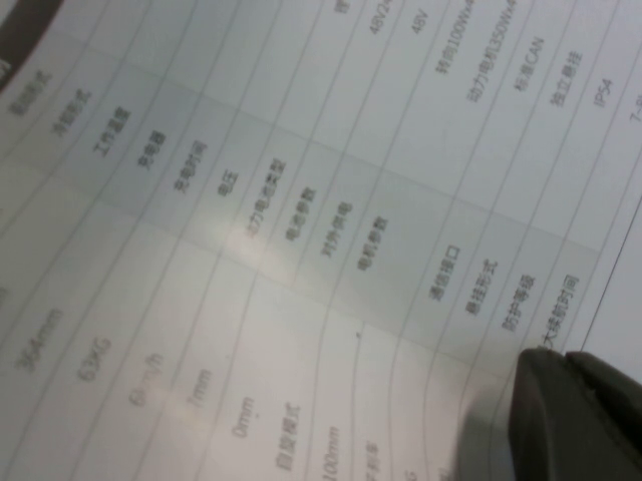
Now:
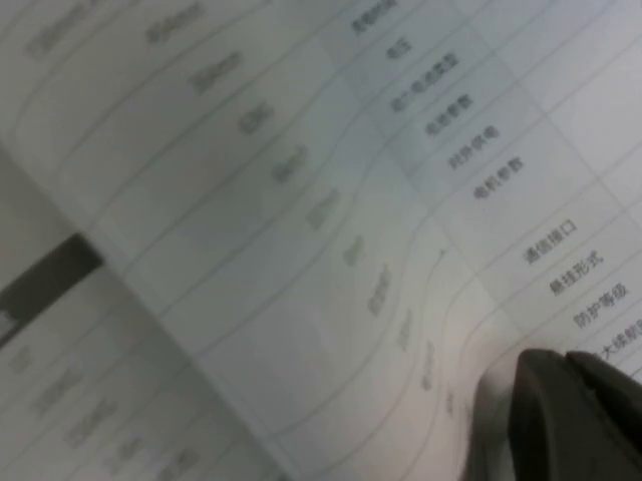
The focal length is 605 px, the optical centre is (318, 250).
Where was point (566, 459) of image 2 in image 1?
on the gripper
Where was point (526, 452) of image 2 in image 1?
on the gripper
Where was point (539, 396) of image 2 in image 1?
on the gripper
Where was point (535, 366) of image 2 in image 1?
on the gripper
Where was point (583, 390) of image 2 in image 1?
on the gripper
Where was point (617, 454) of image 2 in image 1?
on the gripper
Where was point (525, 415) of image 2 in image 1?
on the gripper
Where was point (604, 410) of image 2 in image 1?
on the gripper
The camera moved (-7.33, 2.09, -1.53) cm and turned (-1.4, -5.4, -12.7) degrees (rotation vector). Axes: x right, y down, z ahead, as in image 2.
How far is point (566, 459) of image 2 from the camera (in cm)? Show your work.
Match in image 1: it moves with the camera, so can't triangulate
Estimated depth ≈ 7.7 cm
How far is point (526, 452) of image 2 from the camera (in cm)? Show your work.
Match in image 1: it moves with the camera, so can't triangulate
Estimated depth ≈ 10.4 cm
